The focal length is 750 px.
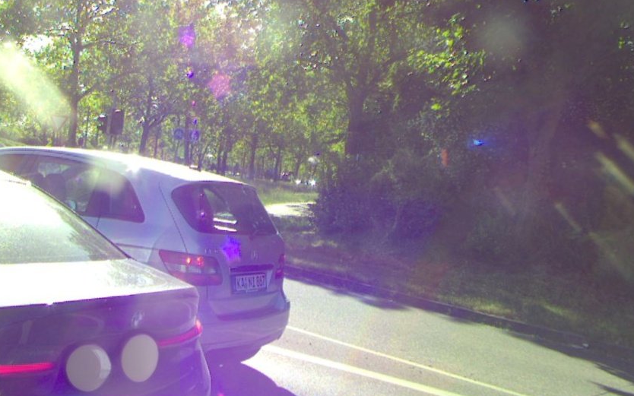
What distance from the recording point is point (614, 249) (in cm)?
1362

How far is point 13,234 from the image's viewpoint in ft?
9.06

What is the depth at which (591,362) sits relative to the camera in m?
9.69

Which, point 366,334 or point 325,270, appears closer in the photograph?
point 366,334

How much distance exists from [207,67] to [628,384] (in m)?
24.7

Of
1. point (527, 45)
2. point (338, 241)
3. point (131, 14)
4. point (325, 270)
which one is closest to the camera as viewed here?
point (527, 45)

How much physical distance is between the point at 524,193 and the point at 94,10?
2634cm

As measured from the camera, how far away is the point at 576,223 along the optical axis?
1457 centimetres

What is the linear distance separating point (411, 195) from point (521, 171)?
2217mm

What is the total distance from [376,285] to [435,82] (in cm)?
408

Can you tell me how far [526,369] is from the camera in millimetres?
8512

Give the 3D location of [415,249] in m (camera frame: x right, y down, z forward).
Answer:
(1.93, 1.00, 15.81)

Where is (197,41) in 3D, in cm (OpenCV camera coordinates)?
(-527, -659, 3226)

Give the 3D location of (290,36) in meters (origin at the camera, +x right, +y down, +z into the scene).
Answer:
(-1.13, -6.22, 29.97)

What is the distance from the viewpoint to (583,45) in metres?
12.6

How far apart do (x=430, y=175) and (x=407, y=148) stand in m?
4.46

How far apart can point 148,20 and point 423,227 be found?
67.2 ft

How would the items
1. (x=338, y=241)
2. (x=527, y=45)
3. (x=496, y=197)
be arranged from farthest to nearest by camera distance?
(x=338, y=241) → (x=496, y=197) → (x=527, y=45)

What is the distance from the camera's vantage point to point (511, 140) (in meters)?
18.7

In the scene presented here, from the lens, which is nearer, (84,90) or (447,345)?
(447,345)

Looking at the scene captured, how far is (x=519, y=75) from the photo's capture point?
13.9 metres

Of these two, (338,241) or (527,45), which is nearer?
(527,45)

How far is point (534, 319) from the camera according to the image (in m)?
11.3
